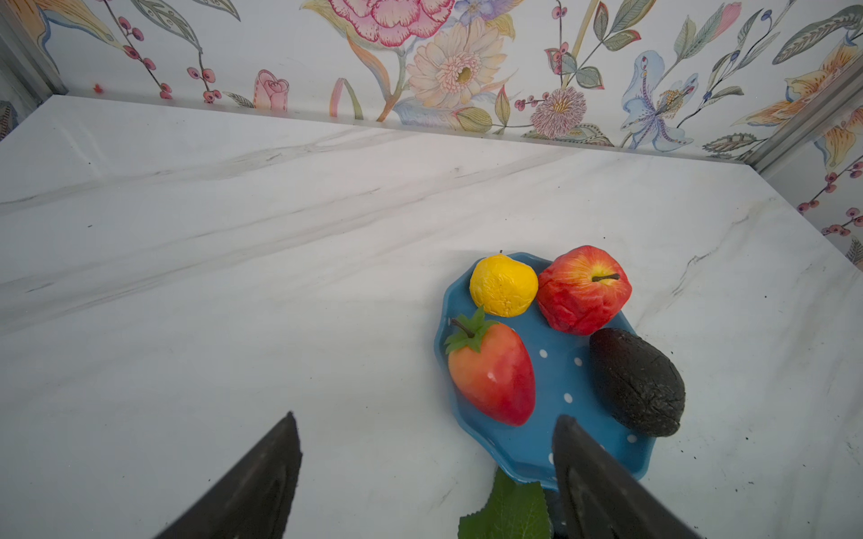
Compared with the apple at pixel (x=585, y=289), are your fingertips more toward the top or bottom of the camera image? bottom
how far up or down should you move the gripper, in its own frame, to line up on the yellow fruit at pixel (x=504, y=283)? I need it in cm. 3.8 centimeters down
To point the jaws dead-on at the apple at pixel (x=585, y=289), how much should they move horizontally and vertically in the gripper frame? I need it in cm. 12.6 centimeters right, 3.8 centimeters down
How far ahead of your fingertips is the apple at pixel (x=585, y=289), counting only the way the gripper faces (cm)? 14.4 centimeters
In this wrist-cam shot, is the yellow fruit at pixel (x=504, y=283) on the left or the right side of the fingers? right
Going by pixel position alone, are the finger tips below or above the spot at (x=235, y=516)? above
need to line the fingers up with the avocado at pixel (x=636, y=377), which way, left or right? right
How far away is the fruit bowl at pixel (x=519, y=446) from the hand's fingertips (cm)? 16.9 centimeters
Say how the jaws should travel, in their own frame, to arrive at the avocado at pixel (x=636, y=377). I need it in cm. 15.1 centimeters right, 8.0 centimeters down, 9.7 centimeters forward
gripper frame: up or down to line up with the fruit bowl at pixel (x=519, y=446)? down
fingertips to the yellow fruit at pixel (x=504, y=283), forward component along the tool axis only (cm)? 15.1 centimeters
